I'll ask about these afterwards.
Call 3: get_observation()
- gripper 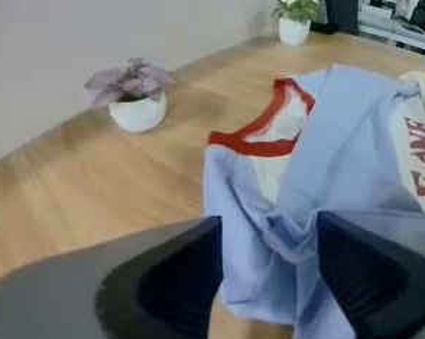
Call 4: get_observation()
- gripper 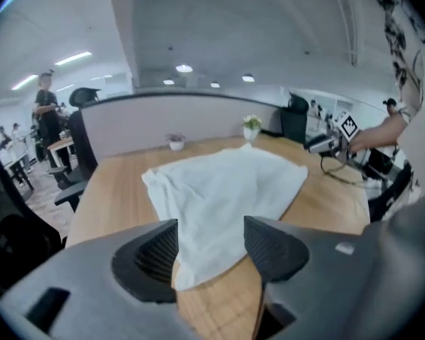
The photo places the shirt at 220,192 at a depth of 26.7 centimetres.
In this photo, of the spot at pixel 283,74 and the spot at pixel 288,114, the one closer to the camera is the spot at pixel 288,114.
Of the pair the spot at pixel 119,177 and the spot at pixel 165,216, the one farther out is the spot at pixel 119,177.
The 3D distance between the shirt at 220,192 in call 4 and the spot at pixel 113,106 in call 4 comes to 53.2 centimetres.
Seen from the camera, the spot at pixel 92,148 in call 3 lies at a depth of 23.5 centimetres.
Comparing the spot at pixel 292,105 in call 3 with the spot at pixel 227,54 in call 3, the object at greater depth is the spot at pixel 227,54 in call 3.
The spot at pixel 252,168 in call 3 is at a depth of 19.0 centimetres.
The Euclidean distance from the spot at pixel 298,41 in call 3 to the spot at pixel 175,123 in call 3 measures 45.2 centimetres.
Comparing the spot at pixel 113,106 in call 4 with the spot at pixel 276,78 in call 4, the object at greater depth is the spot at pixel 276,78 in call 4.
